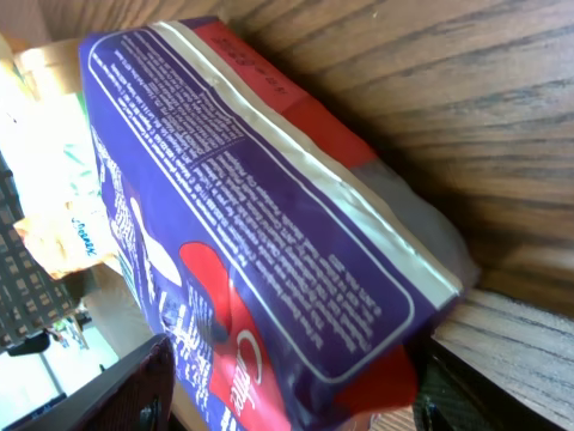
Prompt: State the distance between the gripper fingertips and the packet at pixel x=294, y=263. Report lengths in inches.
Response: 1.1 in

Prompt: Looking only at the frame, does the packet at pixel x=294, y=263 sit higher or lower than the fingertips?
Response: higher

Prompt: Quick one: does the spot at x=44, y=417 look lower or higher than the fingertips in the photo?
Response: lower

